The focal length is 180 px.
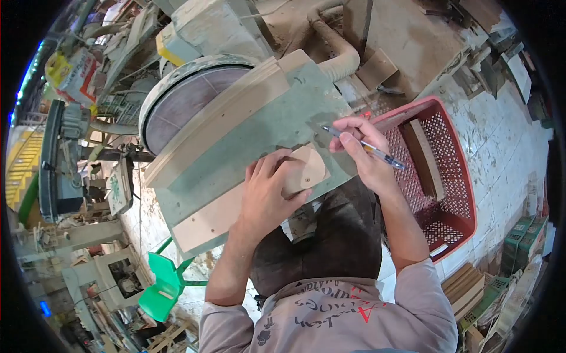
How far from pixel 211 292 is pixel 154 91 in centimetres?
36.8

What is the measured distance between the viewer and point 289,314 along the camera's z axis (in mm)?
245

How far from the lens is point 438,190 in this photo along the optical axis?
624 millimetres

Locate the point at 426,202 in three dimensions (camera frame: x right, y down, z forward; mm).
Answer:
(757, 116, 746)

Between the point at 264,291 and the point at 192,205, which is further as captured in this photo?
the point at 264,291

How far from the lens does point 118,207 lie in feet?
2.112

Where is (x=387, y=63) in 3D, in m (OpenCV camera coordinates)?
(0.450, -0.511, 0.572)

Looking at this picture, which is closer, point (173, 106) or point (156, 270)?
point (173, 106)

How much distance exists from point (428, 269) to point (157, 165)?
59.6cm

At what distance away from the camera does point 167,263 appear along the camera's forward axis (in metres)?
0.812

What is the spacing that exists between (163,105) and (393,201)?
392 millimetres

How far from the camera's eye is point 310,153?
0.969 feet

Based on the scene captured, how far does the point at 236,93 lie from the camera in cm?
26.8

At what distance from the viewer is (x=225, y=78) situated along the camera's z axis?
252mm

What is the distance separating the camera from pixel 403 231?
0.846 ft

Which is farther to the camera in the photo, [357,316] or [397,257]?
[397,257]

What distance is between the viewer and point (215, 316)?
0.251m

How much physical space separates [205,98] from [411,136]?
87.5 cm

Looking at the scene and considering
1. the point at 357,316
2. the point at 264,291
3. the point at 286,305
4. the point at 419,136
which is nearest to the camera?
the point at 357,316

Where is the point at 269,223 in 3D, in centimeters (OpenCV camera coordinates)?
(-2.1, 6.3, 26.2)

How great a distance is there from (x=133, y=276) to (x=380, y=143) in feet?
7.349

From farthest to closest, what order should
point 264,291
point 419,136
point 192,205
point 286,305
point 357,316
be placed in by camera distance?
point 419,136 → point 264,291 → point 192,205 → point 286,305 → point 357,316

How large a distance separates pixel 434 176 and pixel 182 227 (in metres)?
0.978
